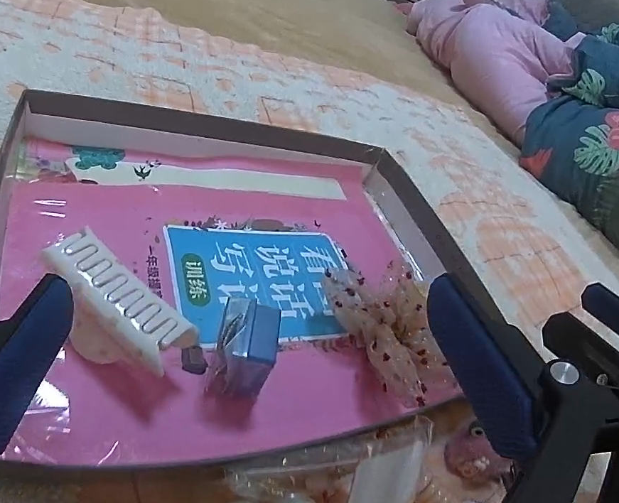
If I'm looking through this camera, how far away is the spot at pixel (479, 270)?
15.1in.
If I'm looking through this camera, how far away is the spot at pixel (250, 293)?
9.9in.
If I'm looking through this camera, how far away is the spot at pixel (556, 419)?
2.6in.
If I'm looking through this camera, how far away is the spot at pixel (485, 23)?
33.4in.
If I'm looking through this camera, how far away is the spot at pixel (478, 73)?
33.4in.
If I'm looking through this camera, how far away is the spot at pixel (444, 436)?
9.5in.
